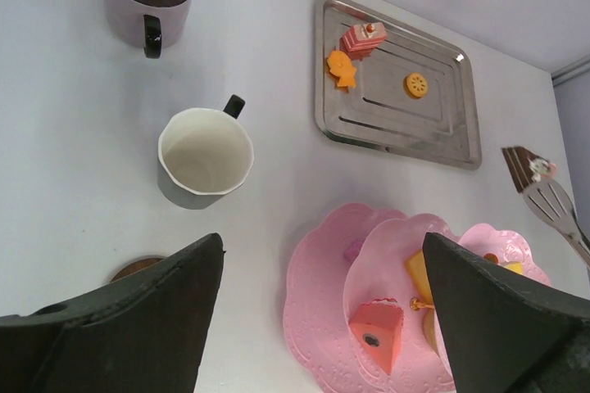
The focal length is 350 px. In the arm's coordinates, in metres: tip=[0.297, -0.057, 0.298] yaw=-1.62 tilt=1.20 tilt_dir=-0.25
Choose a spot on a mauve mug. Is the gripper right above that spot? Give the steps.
Mauve mug: pixel (147, 20)
Spot straight below the gripper: (206, 275)
Error right in the image ~ -0.092 m
Error up in the image ~ 0.241 m
Image right, in the arm's axes = (cos(yaw), sin(yaw)) = (cos(-1.62), sin(-1.62)) = (-0.049, -0.999)
Image up, in the arm's axes = (-sin(yaw), cos(yaw)) = (0.999, -0.049)
Move = error right * image right + error up * image up = -0.092 * (-0.049, -0.999) + 0.241 * (0.999, -0.049) = (0.245, 0.080) m
Target = tip + move = (0.297, -0.057) + (0.245, 0.080) = (0.542, 0.023) m
Distance to move = sqrt(0.245**2 + 0.080**2) = 0.258 m
Lined up (within 0.02 m)? 0.258 >= 0.02, so no
